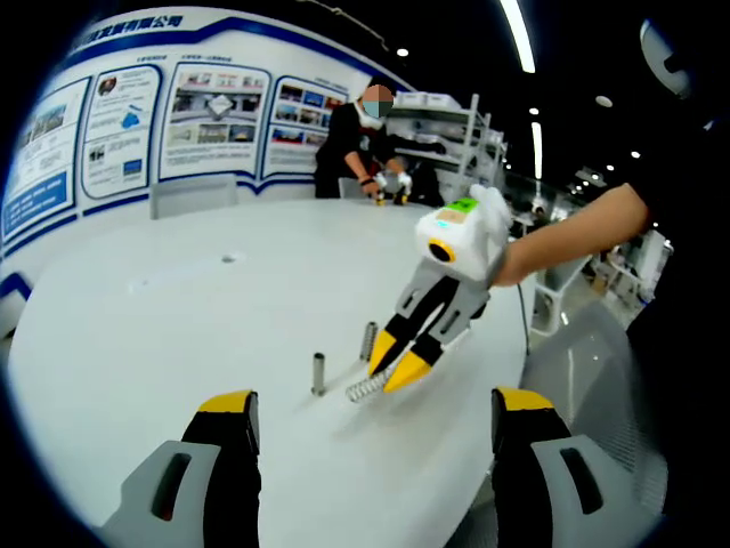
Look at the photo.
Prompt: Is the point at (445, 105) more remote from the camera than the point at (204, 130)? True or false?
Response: True

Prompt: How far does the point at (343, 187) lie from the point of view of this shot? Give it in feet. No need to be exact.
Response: I'd estimate 5 feet.

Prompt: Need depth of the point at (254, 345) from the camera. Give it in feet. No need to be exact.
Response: Looks like 1 foot.

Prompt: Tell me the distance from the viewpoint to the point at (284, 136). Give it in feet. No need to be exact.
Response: It's 7 feet away.

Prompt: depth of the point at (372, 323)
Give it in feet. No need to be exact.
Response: 1 foot or so.

